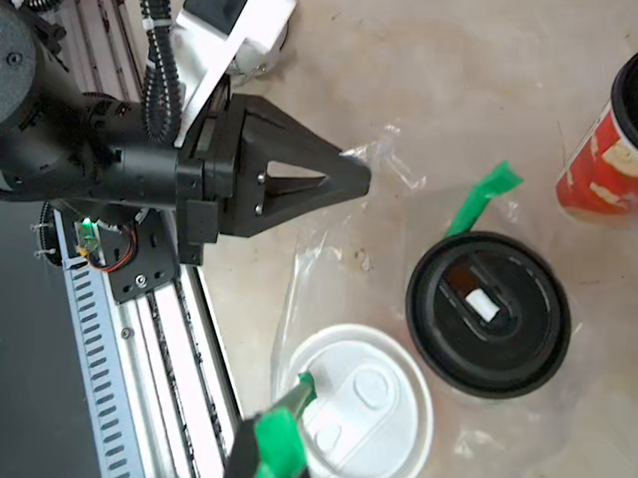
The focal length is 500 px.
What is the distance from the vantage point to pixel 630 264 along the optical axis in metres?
0.491

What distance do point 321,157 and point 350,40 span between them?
0.334 meters

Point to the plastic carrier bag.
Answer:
[306, 271]

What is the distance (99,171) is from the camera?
10.19 inches

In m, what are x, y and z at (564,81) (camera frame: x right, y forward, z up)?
(0.247, 0.537, 0.153)

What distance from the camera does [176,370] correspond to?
0.486 m

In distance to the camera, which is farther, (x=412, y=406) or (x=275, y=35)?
(x=412, y=406)

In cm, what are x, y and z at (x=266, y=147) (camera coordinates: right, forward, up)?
(-2.8, 26.1, 4.6)

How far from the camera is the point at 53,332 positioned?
50.4 cm

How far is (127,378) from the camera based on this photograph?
19.15 inches

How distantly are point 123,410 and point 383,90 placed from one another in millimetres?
401

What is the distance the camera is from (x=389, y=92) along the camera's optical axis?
0.545m

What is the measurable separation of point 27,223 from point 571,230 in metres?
0.559

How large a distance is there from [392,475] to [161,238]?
0.317 metres

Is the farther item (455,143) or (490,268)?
(455,143)

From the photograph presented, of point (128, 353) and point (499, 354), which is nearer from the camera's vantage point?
point (499, 354)

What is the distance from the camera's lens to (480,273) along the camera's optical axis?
1.027 ft

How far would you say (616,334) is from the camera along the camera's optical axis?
1.570 feet
